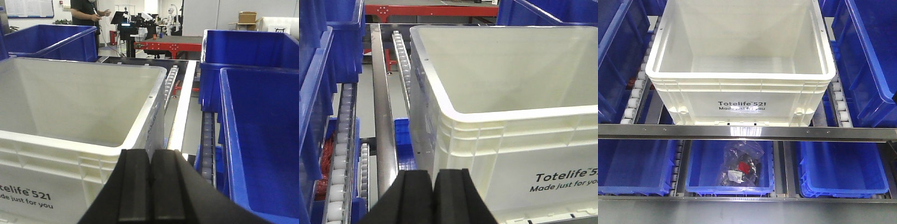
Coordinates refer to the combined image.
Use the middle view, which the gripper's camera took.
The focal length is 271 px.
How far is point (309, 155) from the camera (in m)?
0.411
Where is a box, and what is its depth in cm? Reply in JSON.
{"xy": [511, 159], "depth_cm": 32.1}
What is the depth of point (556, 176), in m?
0.365
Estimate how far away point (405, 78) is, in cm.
81.6
